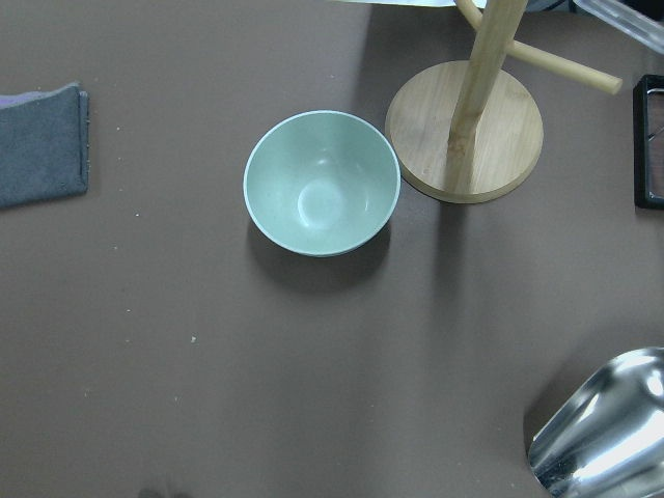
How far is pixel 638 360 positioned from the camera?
380mm

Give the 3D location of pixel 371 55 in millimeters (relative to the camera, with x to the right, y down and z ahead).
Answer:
(42, -202, 503)

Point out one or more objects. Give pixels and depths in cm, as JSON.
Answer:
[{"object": "metal scoop", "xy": [602, 436], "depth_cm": 36.9}]

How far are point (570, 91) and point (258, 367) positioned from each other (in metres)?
0.40

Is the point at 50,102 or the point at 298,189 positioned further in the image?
the point at 50,102

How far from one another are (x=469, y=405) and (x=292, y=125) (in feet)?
0.94

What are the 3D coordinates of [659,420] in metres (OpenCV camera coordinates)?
(0.252, 0.134, 0.367)

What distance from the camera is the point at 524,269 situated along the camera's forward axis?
43.0 centimetres

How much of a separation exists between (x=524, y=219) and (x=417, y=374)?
0.17 meters

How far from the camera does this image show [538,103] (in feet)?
1.56

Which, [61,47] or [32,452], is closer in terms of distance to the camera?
[32,452]

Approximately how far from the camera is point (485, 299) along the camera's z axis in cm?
42.5

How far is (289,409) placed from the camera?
0.41 metres

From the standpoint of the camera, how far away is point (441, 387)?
0.41 metres

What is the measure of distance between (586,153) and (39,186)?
0.54 meters

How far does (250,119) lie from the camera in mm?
491

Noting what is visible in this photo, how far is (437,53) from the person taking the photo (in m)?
0.50
